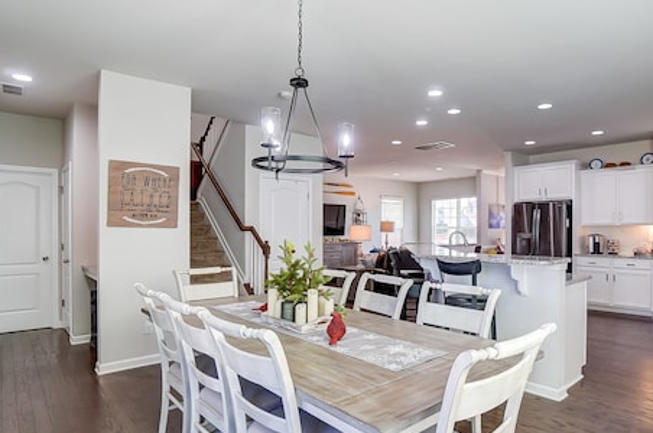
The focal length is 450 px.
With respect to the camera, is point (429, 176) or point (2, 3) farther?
point (429, 176)

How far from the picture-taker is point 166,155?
452 centimetres

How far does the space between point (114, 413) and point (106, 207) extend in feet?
5.92

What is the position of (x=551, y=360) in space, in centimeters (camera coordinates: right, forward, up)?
(172, 320, -110)

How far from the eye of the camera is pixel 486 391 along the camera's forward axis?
4.19 feet

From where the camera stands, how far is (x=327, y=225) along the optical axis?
1076cm

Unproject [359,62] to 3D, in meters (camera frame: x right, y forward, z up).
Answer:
(0.29, 3.74, 1.28)

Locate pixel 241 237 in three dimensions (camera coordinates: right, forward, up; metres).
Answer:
(-1.08, 6.04, -0.28)

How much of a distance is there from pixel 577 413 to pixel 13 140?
6.67 meters

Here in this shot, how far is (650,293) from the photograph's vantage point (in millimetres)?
5950

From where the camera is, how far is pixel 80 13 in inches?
123

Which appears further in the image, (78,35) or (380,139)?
(380,139)

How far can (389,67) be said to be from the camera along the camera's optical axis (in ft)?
12.5

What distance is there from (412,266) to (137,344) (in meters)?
3.39

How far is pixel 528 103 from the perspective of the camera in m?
4.69

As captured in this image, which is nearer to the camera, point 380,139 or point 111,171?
point 111,171

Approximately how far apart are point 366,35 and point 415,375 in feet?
8.11

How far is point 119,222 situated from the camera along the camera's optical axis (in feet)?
14.0

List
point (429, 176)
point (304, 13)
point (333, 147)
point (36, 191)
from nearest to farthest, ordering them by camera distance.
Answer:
1. point (304, 13)
2. point (36, 191)
3. point (333, 147)
4. point (429, 176)

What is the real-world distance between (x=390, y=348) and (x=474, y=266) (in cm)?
173

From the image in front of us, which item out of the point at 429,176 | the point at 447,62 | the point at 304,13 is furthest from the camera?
the point at 429,176

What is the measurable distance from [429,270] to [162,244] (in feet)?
8.51

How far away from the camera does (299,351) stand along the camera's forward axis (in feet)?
6.68
